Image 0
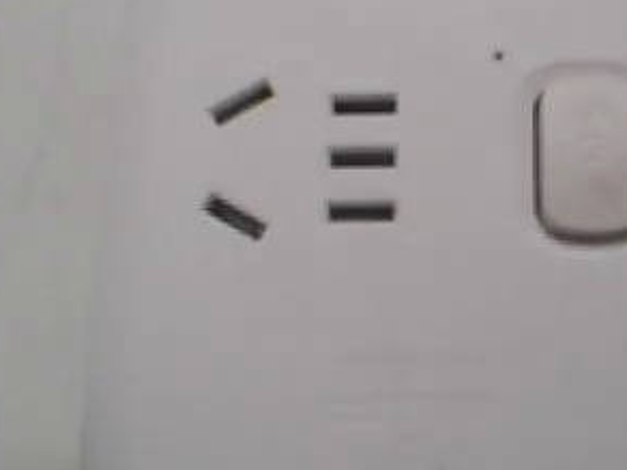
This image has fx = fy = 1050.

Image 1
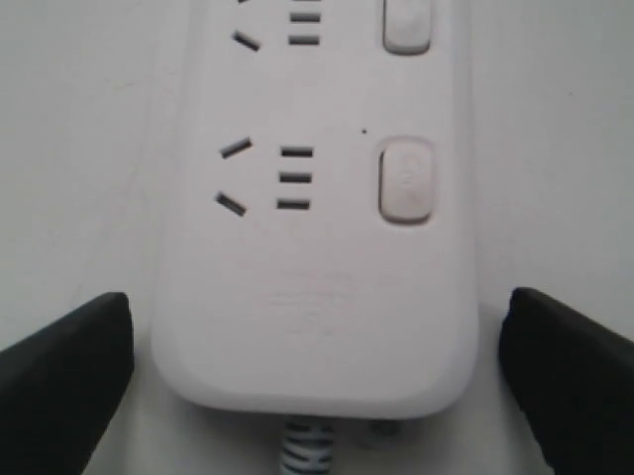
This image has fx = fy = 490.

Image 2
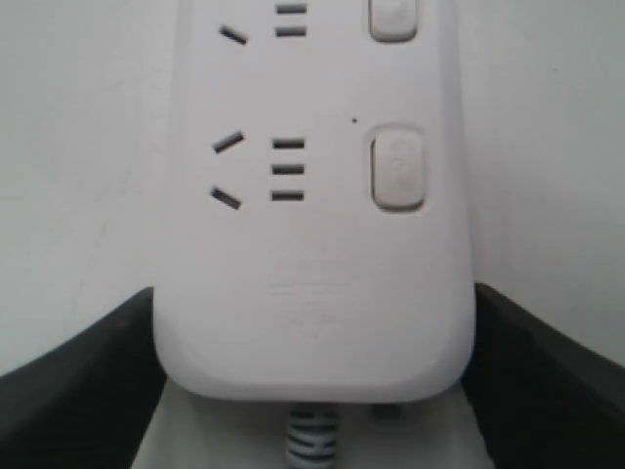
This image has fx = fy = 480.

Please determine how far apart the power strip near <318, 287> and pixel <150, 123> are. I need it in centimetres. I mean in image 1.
7.9 cm
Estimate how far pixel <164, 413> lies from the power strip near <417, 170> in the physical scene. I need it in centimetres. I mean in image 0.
3.8 cm
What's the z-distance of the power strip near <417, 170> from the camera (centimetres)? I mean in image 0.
11.7 cm
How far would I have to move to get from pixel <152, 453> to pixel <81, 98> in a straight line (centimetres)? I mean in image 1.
10.4 cm
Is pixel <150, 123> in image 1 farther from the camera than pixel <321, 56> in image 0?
Yes
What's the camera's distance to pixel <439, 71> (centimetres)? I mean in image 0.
12.0 cm
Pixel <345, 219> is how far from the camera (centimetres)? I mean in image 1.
10.9 cm
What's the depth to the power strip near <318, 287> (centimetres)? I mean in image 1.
10.5 cm
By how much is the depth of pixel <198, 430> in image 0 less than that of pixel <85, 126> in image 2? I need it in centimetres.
3.4 cm
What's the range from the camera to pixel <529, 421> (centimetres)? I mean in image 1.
11.1 cm
